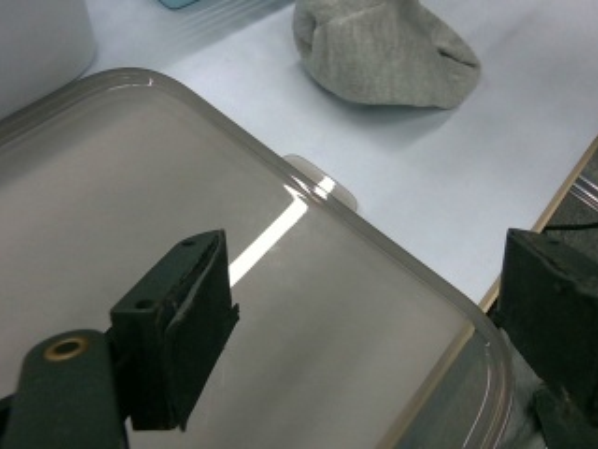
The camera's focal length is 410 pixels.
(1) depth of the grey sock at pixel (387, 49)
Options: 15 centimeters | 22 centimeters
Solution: 22 centimeters
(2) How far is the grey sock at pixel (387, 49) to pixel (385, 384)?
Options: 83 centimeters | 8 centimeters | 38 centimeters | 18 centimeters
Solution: 18 centimeters
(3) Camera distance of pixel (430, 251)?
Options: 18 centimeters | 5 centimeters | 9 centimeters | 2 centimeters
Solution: 18 centimeters
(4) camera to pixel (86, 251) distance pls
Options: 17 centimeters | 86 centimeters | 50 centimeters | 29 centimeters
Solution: 17 centimeters
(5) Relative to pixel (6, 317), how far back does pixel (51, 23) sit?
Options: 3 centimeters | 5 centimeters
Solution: 3 centimeters
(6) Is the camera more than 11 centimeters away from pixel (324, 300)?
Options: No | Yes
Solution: Yes
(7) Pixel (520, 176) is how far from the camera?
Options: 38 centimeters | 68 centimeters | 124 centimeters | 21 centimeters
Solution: 21 centimeters
